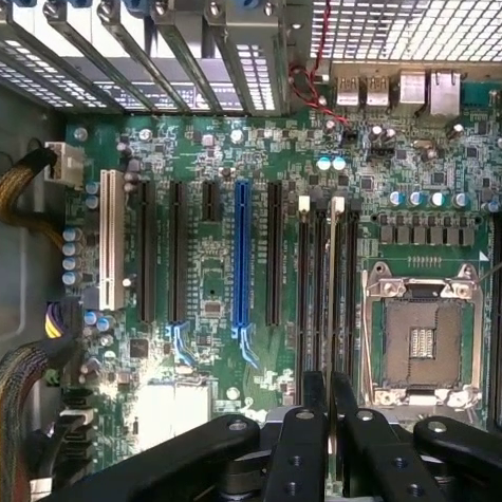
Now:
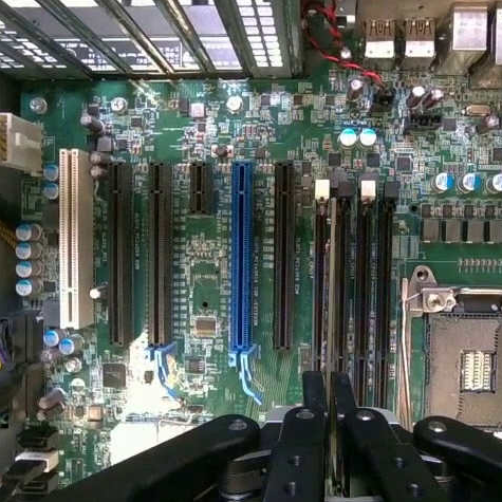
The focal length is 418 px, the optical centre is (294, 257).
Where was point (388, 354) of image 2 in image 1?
[354, 330]
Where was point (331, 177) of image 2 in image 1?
[311, 193]
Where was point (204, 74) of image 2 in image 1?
[213, 112]
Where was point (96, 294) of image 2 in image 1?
[128, 283]
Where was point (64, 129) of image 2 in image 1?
[101, 153]
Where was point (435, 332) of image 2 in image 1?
[390, 313]
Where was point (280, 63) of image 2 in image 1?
[272, 106]
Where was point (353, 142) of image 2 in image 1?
[328, 167]
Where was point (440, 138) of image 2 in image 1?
[394, 165]
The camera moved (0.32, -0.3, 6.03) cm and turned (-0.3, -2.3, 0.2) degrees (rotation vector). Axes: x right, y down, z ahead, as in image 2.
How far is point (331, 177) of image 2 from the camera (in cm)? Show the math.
In image 1: (311, 193)
Lens distortion: small
With the camera's turn undone = (311, 193) rotated by (0.3, 2.3, -0.2) degrees = (328, 191)
Disparity in y = 191 - 177 = 14 px
Pixels from centre = 191 - 257 = -66 px
Depth = (focal length × move down - pixels from centre × move ahead) / disparity = (418 × (-0.3) - (-66) × 6.03) / 14 = (-125.4 - (-397.98)) / 14 = 272.58 / 14 = 19.5 cm
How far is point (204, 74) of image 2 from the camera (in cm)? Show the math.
In image 1: (213, 112)
Lens distortion: small
With the camera's turn undone = (213, 112) rotated by (0.3, 2.3, -0.2) degrees = (230, 111)
Disparity in y = 111 - 74 = 37 px
Pixels from centre = 111 - 257 = -146 px
Depth = (focal length × move down - pixels from centre × move ahead) / disparity = (418 × (-0.3) - (-146) × 6.03) / 37 = (-125.4 - (-880.38)) / 37 = 754.98 / 37 = 20.4 cm
